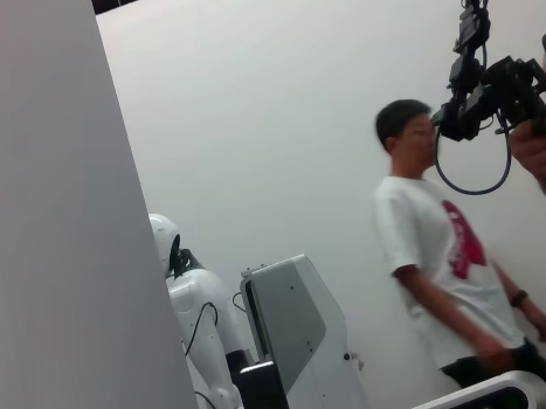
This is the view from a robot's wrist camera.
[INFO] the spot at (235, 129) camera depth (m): 3.26
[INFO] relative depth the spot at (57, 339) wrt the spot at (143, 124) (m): -2.45
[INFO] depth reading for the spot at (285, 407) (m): 2.20
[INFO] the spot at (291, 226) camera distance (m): 3.13
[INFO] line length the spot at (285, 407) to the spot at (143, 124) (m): 1.67
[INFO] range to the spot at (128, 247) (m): 1.19
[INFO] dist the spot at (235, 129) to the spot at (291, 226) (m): 0.53
